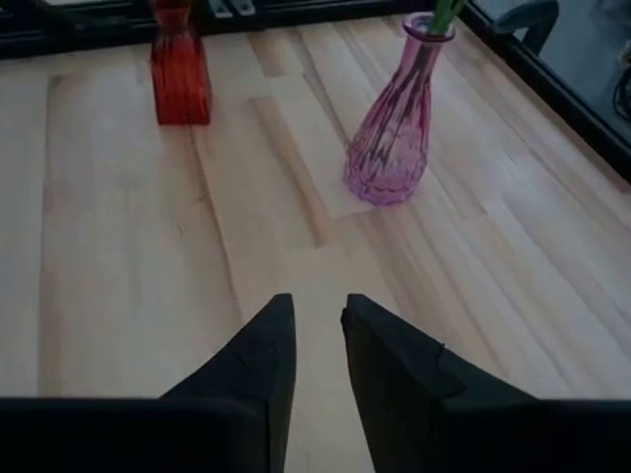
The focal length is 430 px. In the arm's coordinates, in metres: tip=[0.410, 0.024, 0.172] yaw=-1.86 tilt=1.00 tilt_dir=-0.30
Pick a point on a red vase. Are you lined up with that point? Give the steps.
Red vase: pixel (178, 54)
Spot straight below the gripper: (297, 451)
Gap right in the picture ≈ -0.100 m
Gap up in the picture ≈ 0.302 m
Picture right, in the arm's axes = (cos(yaw), sin(yaw)) = (cos(-1.86), sin(-1.86)) = (-0.285, -0.958)
Picture up, in the arm's axes = (-sin(yaw), cos(yaw)) = (0.958, -0.285)
Move = gap right × picture right + gap up × picture up = -0.100 × (-0.285, -0.958) + 0.302 × (0.958, -0.285) = (0.318, 0.010) m
New position = tip + move = (0.410, 0.024) + (0.318, 0.010) = (0.728, 0.034) m
Length of the move = √(0.318² + 0.010²) = 0.318 m
Lined up (within 0.02 m)? 0.318 ≥ 0.02, so no
